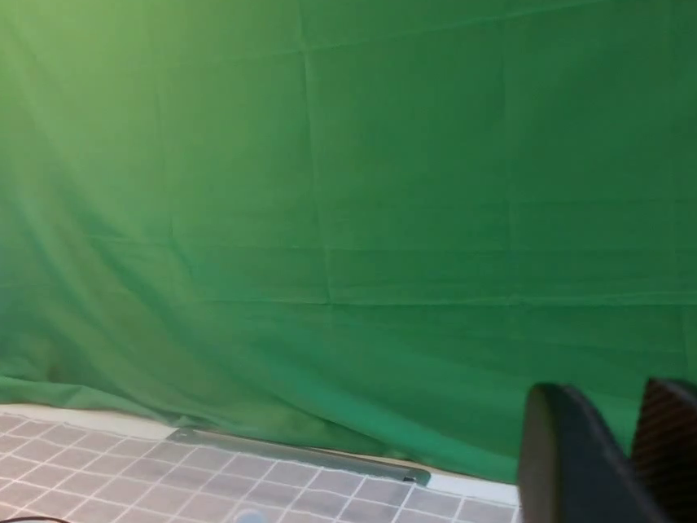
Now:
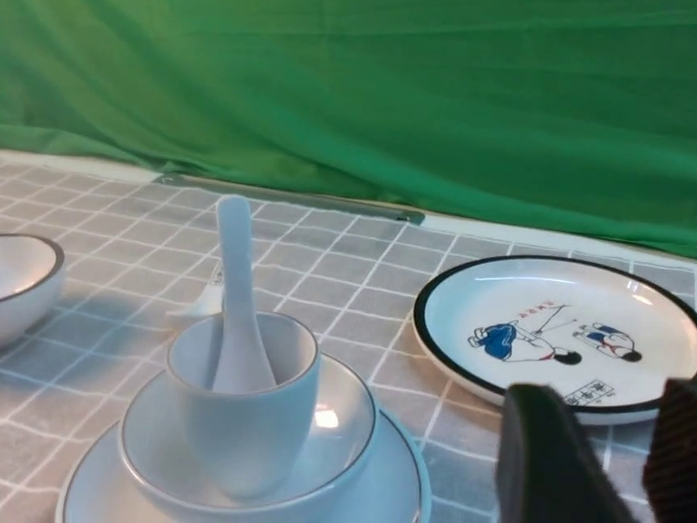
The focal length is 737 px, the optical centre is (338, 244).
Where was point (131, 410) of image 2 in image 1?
out of view
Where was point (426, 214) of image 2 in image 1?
[431, 473]
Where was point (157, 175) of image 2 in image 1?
[172, 430]
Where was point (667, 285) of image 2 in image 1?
out of view
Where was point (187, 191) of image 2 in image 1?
[201, 449]
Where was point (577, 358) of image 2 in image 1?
out of view
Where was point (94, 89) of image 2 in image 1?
[117, 348]
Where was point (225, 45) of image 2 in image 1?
[239, 311]
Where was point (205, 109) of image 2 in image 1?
[220, 368]
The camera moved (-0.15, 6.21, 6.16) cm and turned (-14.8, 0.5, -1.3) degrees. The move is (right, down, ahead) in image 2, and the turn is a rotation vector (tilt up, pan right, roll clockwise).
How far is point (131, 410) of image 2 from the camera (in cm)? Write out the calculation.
Match in image 1: out of view, so can't triangulate
Depth ~ 38.0 cm
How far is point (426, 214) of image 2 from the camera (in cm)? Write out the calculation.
Match in image 1: (431, 473)
Lens distortion: small
Without the rotation = (431, 473) rotated by (14.8, -0.5, 1.3) degrees = (418, 277)
Disparity in y = 277 - 214 = 63 px
Pixels from centre = 277 - 244 = 33 px
Depth = (focal length * move down - pixels from centre * move ahead) / disparity = (737 * 6.21 - 33 * 6.16) / 63 = (4576.77 - 203.28) / 63 = 4373.49 / 63 = 69.4 cm
